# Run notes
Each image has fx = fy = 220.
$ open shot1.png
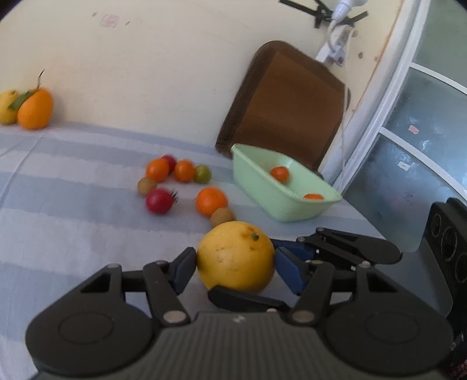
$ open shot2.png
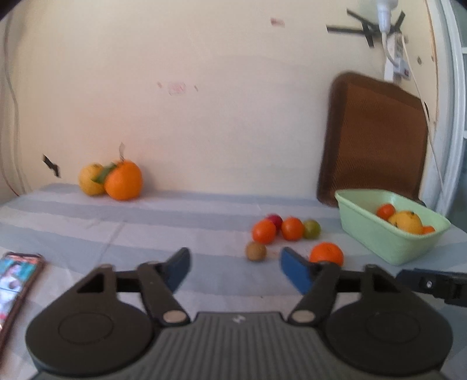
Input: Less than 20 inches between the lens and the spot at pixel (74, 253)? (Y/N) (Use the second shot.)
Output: Y
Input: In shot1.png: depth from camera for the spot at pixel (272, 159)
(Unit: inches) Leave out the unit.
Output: 17.2
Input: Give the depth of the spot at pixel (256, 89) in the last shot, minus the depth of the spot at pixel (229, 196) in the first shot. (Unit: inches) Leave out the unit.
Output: 3.2
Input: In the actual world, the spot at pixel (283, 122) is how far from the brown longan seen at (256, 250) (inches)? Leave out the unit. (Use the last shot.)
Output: 11.9
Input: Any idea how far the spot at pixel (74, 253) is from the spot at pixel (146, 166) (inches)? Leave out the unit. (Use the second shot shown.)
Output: 10.9
